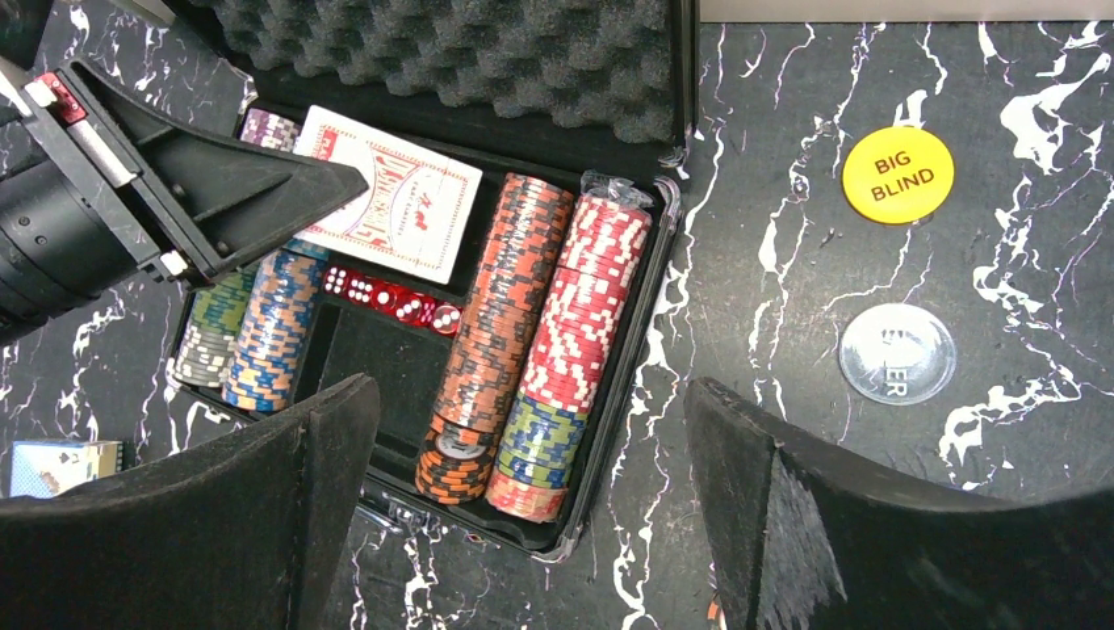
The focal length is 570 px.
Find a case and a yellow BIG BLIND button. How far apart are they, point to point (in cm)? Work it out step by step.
Case: pixel (527, 67), depth ≈ 27.1 cm
Yellow BIG BLIND button: pixel (899, 176), depth ≈ 28.0 cm
Offset across the image ≈ 19.0 cm
Depth offset = 28.0 − 27.1 = 0.9 cm
Distance = √(offset across the image² + depth offset²) = √(19.0² + 0.9²) = 19.0 cm
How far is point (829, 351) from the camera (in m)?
0.287
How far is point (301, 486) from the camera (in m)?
0.105
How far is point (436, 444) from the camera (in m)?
0.310
